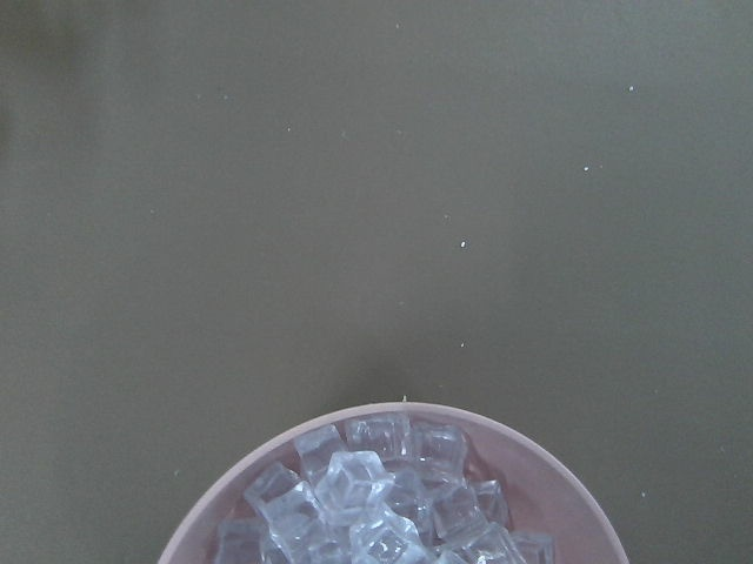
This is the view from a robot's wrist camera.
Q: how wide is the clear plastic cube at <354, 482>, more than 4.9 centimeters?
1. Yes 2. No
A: 2
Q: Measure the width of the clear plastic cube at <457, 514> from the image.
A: 2.1 centimeters
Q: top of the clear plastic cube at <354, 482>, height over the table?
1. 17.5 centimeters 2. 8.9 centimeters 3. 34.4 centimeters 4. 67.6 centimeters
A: 2
